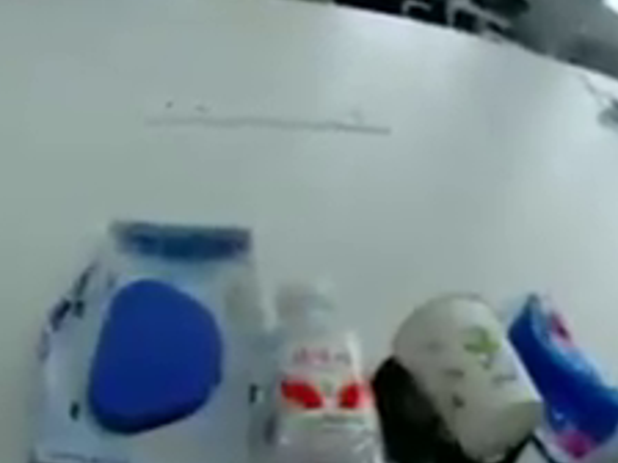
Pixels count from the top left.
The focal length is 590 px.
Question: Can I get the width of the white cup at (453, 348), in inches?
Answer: That'd be about 2.1 inches.

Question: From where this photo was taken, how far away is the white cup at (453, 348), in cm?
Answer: 31.8 centimetres.

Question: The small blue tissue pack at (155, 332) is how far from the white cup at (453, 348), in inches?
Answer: My estimate is 6.8 inches.

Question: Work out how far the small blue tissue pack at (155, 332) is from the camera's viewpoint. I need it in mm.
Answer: Depth: 344 millimetres.

